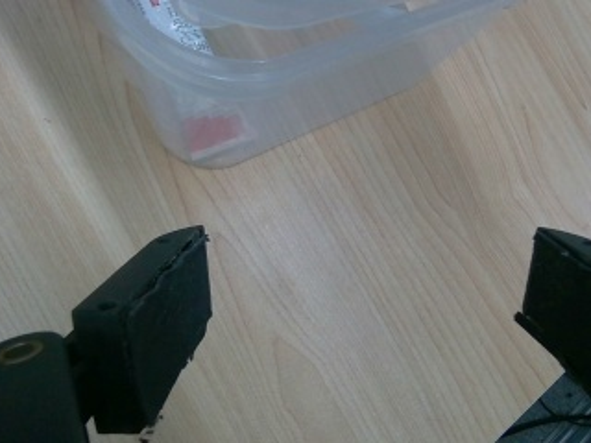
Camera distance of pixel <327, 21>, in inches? Its depth is about 9.3 inches.
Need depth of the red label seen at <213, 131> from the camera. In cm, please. Estimated at 19.7 centimetres.
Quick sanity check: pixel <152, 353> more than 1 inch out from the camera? Yes
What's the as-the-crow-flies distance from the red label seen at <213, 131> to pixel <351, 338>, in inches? Estimated: 4.9 inches.
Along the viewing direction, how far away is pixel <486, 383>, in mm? That's 222 millimetres.
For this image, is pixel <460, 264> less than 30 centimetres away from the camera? Yes
